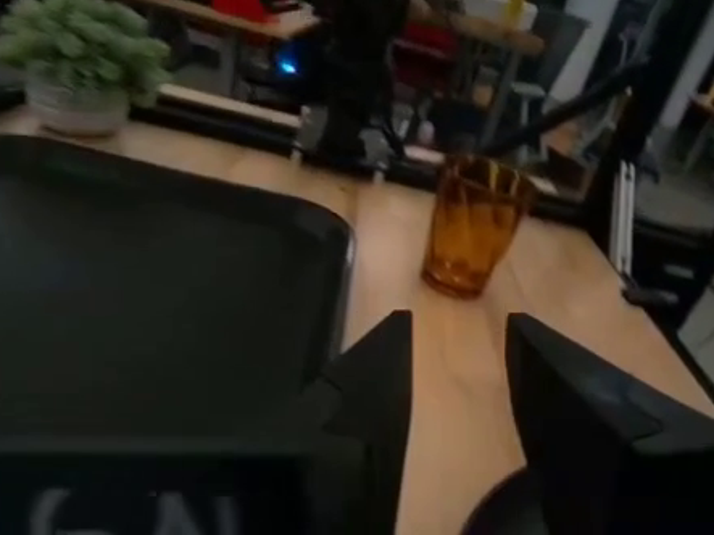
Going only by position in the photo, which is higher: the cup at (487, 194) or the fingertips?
The cup at (487, 194)

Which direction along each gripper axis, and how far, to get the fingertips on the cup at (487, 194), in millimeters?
46 right, 48 down, 326 forward

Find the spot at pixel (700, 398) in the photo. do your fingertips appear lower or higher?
Higher

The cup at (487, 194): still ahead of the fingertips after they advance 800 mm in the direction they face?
No

